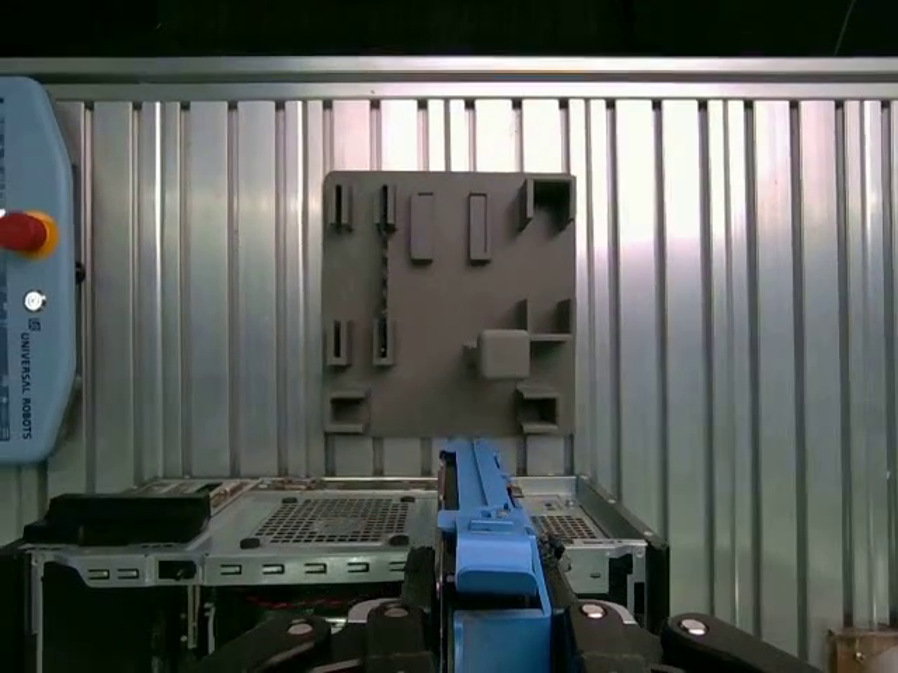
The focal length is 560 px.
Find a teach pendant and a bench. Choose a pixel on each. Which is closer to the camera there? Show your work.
Teach pendant: at (25, 281), depth: about 41.3 cm
Bench: at (730, 281), depth: about 46.9 cm
Depths: 41.3 < 46.9
Closer to the camera: teach pendant
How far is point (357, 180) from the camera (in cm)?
45.1
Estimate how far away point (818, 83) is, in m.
0.47
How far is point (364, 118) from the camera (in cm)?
46.0
